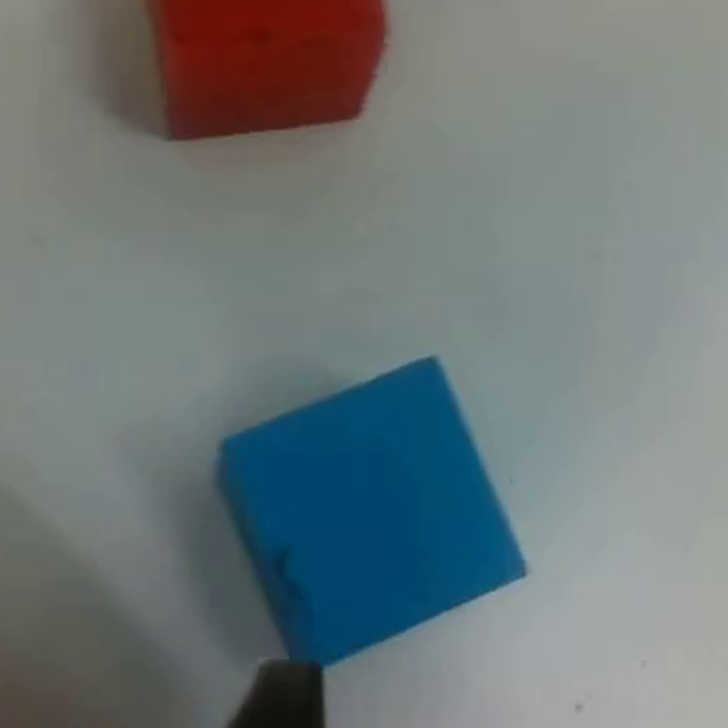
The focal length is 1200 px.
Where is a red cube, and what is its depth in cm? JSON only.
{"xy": [264, 18], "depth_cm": 25.4}
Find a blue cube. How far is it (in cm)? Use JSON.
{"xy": [370, 510], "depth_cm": 24.2}
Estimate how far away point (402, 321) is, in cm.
29.8
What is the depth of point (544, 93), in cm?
31.3
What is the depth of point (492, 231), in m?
0.305
